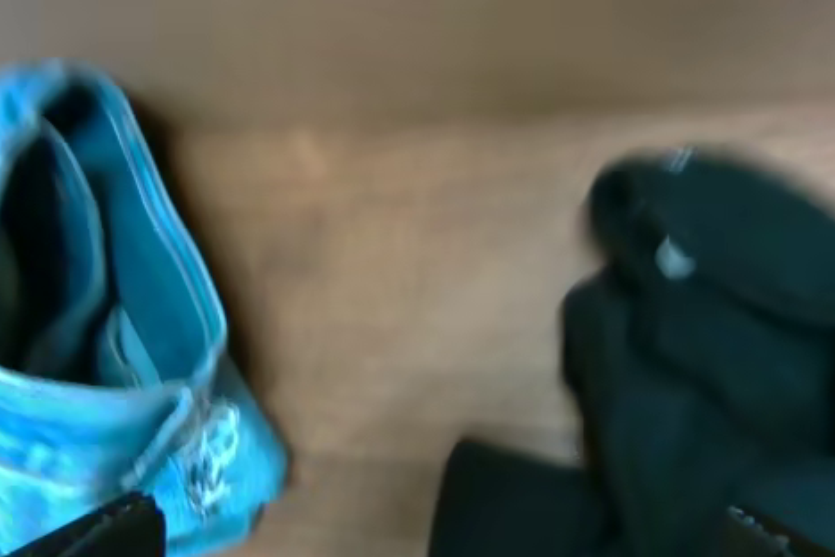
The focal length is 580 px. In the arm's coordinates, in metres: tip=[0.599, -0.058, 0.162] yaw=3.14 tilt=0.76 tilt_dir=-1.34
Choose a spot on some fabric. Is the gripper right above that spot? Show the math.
Fabric: at (61, 399)
Where the gripper would land: (522, 504)
Offset right in the picture ≈ -0.143 m
Offset up in the picture ≈ 0.034 m
Picture right, in the arm's axes = (cos(yaw), sin(yaw)) = (cos(3.14), sin(3.14)) = (-1.000, 0.002)
Picture up, in the arm's axes = (-sin(yaw), cos(yaw)) = (-0.002, -1.000)
Move = offset right · picture right + offset up · picture up = -0.143 · (-1.000, 0.002) + 0.034 · (-0.002, -1.000) = (0.143, -0.034) m
New position = tip + move = (0.599, -0.058) + (0.143, -0.034) = (0.742, -0.092) m
Distance to move = √(0.143² + (-0.034)²) = 0.147 m
Lined up (within 0.02 m)? 0.147 ≥ 0.02, so no
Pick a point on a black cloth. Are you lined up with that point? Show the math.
Black cloth: at (787, 377)
Where the gripper would land: (522, 504)
Offset right in the picture ≈ 0.112 m
Offset up in the picture ≈ 0.051 m
Picture right, in the arm's axes = (cos(yaw), sin(yaw)) = (cos(3.14), sin(3.14)) = (-1.000, 0.002)
Picture up, in the arm's axes = (-sin(yaw), cos(yaw)) = (-0.002, -1.000)
Move = offset right · picture right + offset up · picture up = 0.112 · (-1.000, 0.002) + 0.051 · (-0.002, -1.000) = (-0.112, -0.051) m
New position = tip + move = (0.599, -0.058) + (-0.112, -0.051) = (0.487, -0.109) m
Distance to move = √((-0.112)² + (-0.051)²) = 0.123 m
Lined up (within 0.02 m)? 0.123 ≥ 0.02, so no
